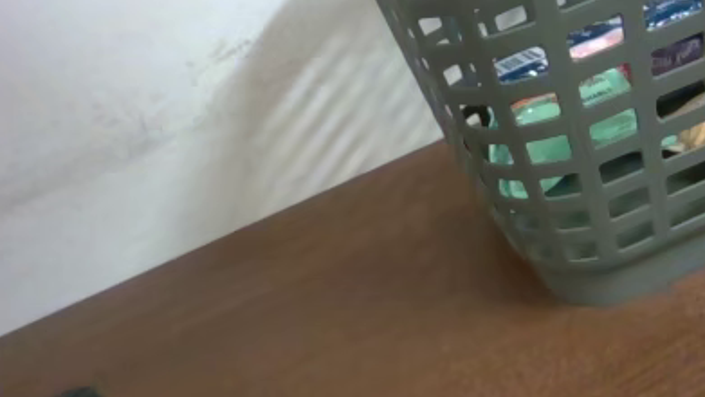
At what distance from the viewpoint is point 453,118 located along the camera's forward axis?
0.30 metres

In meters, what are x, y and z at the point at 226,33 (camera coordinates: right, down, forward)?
(-0.114, -0.153, 0.569)

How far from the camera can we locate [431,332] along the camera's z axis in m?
0.38

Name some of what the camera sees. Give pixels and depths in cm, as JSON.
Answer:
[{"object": "white wall", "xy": [94, 47], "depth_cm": 56.4}]

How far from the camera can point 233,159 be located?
0.62m

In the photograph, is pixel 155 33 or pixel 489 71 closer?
pixel 489 71

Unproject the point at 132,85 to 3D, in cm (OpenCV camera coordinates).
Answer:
(-20.1, -10.5, 58.0)

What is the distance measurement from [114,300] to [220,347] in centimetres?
20.9

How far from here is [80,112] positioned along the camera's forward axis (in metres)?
0.59

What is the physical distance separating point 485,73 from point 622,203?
0.11m

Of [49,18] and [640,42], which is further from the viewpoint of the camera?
[49,18]

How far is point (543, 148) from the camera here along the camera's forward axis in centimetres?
28.2

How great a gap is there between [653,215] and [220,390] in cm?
31.0

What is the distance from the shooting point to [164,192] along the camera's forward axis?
2.058ft

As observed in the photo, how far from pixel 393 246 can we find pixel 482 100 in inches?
9.48

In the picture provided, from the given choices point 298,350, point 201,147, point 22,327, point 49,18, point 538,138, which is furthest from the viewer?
point 22,327

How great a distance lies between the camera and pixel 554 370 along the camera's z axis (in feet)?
1.01

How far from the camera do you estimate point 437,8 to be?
9.46 inches
